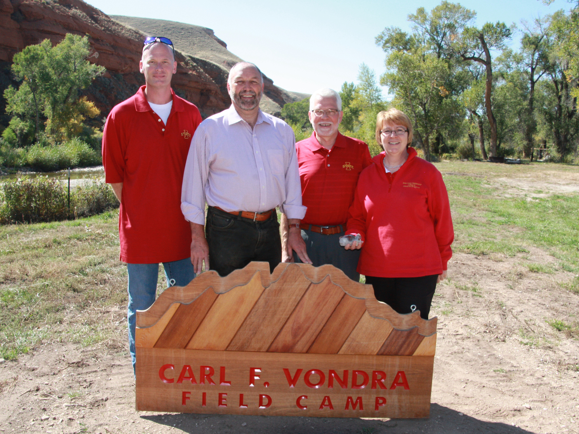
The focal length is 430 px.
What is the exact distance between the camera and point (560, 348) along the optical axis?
400cm

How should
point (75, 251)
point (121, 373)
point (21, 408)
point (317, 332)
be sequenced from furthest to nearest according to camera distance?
point (75, 251), point (121, 373), point (21, 408), point (317, 332)

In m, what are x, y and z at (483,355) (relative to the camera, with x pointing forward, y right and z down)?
(3.89, 1.77, 1.26)

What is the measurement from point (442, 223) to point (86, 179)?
41.4 feet

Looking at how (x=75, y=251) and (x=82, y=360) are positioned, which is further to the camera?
(x=75, y=251)

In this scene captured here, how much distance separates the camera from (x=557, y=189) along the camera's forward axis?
58.3 ft

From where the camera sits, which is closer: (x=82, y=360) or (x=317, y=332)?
(x=317, y=332)

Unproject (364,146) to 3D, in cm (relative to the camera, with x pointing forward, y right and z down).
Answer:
(343, 60, -56)

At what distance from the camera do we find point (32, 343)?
12.8 ft

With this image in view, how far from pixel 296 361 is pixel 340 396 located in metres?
0.34

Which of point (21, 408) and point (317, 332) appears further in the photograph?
point (21, 408)

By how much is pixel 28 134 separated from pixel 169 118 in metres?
42.1

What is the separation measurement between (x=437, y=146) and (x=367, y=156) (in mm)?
48186

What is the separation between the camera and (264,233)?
2.99 metres

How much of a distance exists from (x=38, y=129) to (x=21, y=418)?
143 ft

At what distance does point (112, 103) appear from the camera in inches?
2337

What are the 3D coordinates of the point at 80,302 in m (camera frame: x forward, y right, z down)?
(4.91, -2.34, 0.96)

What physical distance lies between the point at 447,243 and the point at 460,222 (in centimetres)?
758

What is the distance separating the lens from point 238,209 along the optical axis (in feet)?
9.57

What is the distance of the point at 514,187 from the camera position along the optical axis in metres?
17.7

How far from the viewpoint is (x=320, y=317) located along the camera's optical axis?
8.15 ft

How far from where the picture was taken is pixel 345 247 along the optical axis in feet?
9.38

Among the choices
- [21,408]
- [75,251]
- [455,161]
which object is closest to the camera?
[21,408]
